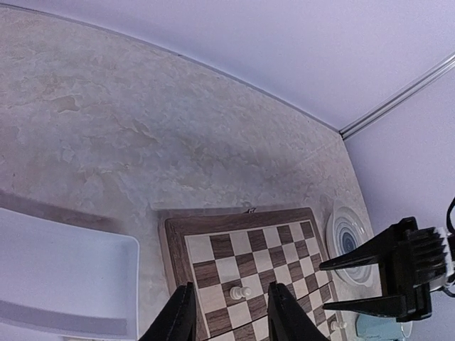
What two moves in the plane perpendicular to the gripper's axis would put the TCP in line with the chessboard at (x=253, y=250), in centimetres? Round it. right by 3 centimetres and down by 15 centimetres
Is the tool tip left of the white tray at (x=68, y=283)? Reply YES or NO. NO
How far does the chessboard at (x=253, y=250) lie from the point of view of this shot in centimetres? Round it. 33 centimetres
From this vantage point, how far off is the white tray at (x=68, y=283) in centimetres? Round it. 20 centimetres
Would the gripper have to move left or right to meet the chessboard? right
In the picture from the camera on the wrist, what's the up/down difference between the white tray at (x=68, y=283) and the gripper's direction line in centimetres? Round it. down by 10 centimetres
